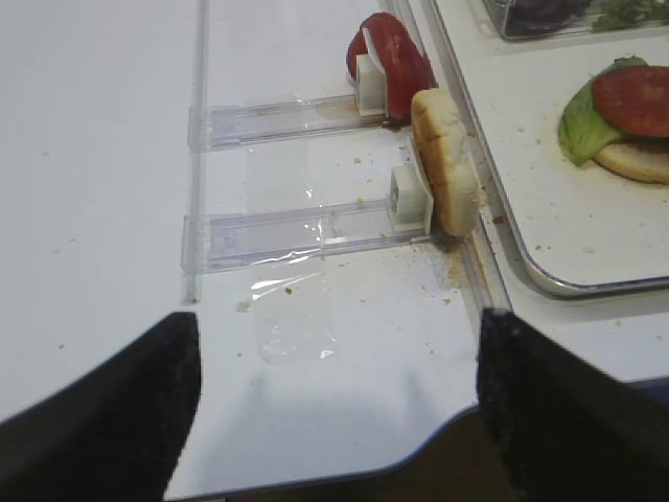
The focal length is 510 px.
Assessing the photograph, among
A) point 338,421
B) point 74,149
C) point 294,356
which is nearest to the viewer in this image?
point 338,421

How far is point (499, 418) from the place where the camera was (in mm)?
107

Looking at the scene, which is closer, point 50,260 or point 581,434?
point 581,434

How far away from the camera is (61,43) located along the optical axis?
1.484ft

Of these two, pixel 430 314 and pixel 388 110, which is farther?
pixel 388 110

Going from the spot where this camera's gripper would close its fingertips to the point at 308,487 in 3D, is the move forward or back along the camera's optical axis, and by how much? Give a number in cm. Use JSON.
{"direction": "forward", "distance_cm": 12.8}

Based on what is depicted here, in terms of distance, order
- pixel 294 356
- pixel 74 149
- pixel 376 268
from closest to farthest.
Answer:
1. pixel 294 356
2. pixel 376 268
3. pixel 74 149

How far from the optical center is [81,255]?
327 millimetres

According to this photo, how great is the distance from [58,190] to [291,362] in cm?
20.9

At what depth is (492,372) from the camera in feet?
0.359

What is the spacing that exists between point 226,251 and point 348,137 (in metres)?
0.123

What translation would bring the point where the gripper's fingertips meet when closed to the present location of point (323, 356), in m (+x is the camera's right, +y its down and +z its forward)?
(-0.008, 0.044, 0.162)

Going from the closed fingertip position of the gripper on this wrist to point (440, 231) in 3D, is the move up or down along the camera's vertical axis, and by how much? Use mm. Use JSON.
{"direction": "up", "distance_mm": 25}

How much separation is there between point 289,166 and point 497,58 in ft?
0.629

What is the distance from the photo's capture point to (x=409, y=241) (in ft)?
1.053

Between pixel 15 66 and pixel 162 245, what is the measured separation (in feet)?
0.799

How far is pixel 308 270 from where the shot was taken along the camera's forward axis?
0.313m

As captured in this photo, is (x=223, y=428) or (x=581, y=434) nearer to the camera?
(x=581, y=434)

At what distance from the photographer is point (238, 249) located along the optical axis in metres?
0.324

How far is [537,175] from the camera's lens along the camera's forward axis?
343 millimetres

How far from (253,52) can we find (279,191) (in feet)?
0.496

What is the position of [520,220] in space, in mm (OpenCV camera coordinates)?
(116, -4, 325)

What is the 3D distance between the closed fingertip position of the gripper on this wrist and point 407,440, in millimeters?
161

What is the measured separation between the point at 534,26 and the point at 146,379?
0.420m

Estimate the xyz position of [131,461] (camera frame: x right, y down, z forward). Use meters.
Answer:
(-0.034, 0.039, 0.085)

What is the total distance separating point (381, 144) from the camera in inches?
14.46

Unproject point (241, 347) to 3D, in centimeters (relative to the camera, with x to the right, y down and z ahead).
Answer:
(-5.3, 6.8, 28.8)
